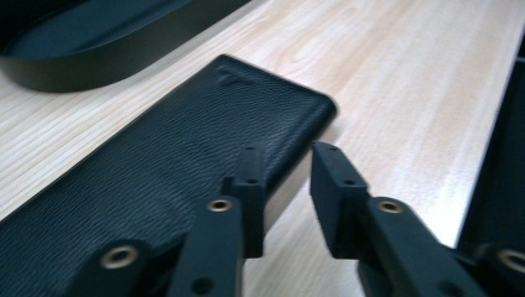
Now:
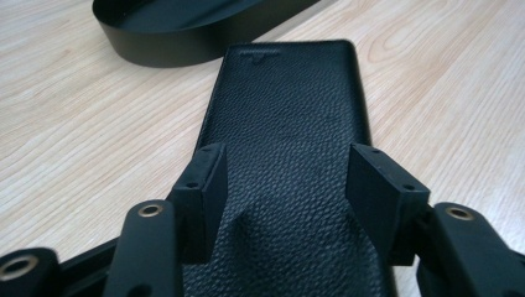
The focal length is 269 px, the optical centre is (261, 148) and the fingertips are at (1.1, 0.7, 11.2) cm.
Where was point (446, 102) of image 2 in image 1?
[344, 115]
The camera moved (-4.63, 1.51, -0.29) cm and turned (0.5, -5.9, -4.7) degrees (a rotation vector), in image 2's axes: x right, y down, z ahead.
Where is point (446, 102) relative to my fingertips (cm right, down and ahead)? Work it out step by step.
Same point in image 1: (344, 115)
Lens distortion: small
Corrected for the turn = (344, 115) rotated by (-0.5, 5.9, 4.7) degrees = (378, 124)
Shift in x = 378 - 446 = -68 px
Pixels from centre = 378 - 261 = 117 px
Depth = (focal length * move right - pixels from centre * move ahead) / shift = (269 * (-4.63) - 117 * (-0.29)) / (-68) = (-1245.47 - (-33.93)) / (-68) = -1211.54 / (-68) = 17.8 cm
Right of the camera: about 12.4 cm
Down from the camera: about -3.1 cm
Offset = (right, down, depth) - fingertips = (12.4, -3.1, 17.8) - (1.1, 0.7, 11.2) = (11.3, -3.8, 6.6) cm
Between the fingers? no
